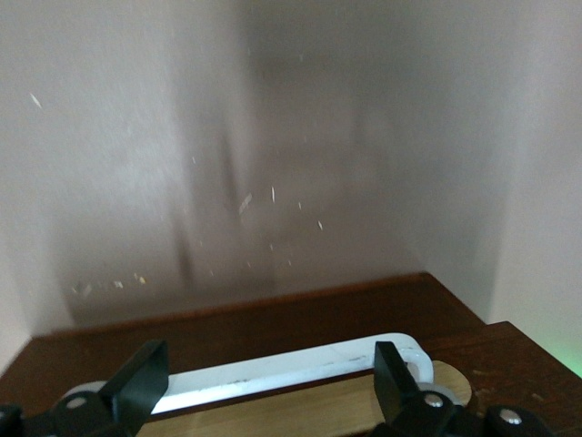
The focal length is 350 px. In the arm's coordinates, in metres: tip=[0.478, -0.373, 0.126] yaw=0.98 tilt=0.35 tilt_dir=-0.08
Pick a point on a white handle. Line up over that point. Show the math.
White handle: pixel (283, 371)
Spot straight below the gripper: (252, 237)
Gap right in the image ≈ 0.005 m
Gap up in the image ≈ -0.012 m
Image right, in the arm's axes = (cos(yaw), sin(yaw)) = (cos(0.98), sin(0.98)) = (0.557, 0.830)
Image up, in the arm's axes = (-sin(yaw), cos(yaw)) = (-0.830, 0.557)
Move = gap right × image right + gap up × image up = 0.005 × (0.557, 0.830) + (-0.012) × (-0.830, 0.557) = (0.013, -0.003) m
New position = tip + move = (0.478, -0.373) + (0.013, -0.003) = (0.491, -0.376) m
Length of the move = √(0.013² + (-0.003)²) = 0.013 m
Lined up to begin with (within 0.02 m)? 0.013 < 0.02, so yes
